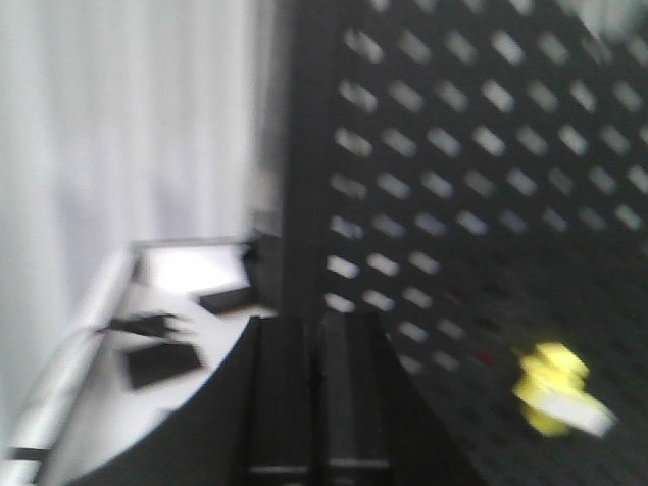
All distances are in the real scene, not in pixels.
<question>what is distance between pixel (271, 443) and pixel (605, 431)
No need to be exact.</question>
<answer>9 inches</answer>
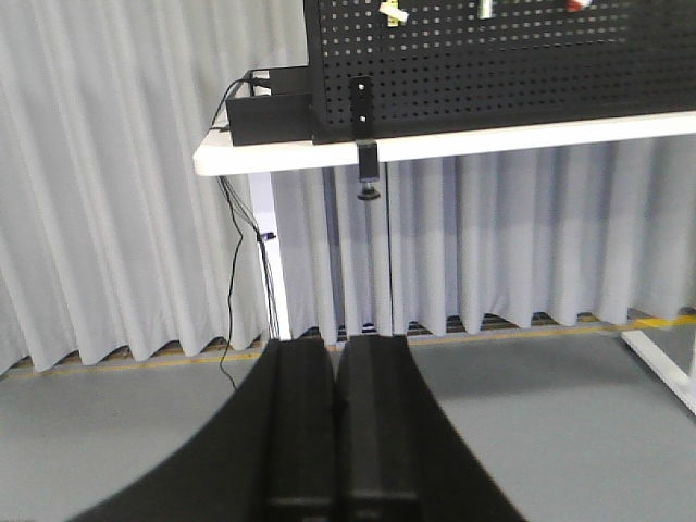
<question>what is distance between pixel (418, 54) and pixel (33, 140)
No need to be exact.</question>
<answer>48 inches</answer>
